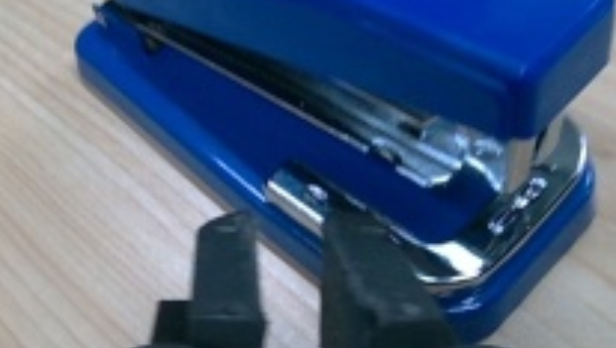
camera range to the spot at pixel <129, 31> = 17.3 centimetres
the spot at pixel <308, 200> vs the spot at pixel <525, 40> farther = the spot at pixel <308, 200>
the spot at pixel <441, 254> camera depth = 11.6 centimetres
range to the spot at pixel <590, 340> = 12.4 centimetres
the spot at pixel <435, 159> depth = 11.7 centimetres
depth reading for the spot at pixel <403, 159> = 11.6 centimetres
